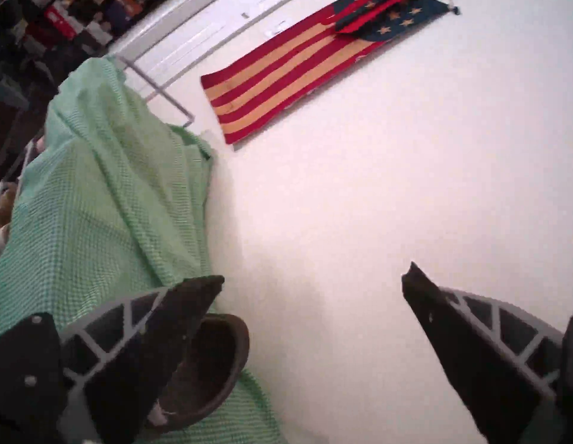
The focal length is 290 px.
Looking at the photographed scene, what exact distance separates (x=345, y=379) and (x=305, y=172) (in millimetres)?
409

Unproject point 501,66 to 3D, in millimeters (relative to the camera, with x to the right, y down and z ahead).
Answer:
(464, -336, 521)

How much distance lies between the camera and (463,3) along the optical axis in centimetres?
63.8

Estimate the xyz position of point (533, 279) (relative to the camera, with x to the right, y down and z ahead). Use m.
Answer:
(0.364, 0.090, 0.369)

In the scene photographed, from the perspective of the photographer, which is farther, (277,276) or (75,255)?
(277,276)

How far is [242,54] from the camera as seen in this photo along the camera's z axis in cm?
96.9

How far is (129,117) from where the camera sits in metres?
0.559

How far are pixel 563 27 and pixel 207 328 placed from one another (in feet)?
3.166

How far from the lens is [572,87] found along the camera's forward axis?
43.1 centimetres

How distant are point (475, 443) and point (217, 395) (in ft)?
1.150

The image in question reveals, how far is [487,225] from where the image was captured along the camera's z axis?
429mm

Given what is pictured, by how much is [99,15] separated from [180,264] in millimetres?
2138

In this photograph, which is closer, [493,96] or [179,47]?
[493,96]

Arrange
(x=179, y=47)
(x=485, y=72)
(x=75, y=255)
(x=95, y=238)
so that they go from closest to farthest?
(x=75, y=255) < (x=95, y=238) < (x=485, y=72) < (x=179, y=47)

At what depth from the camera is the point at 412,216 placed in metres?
0.491

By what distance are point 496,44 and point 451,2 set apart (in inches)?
9.08

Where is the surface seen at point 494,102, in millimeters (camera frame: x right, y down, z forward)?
(414, -237, 500)

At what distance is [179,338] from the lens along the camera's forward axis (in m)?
0.090

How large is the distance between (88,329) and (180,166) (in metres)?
0.622

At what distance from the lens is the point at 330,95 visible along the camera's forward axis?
2.296 feet

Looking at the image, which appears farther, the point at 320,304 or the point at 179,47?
the point at 179,47

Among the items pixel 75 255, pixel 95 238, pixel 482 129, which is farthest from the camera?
pixel 482 129

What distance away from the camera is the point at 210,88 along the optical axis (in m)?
0.903
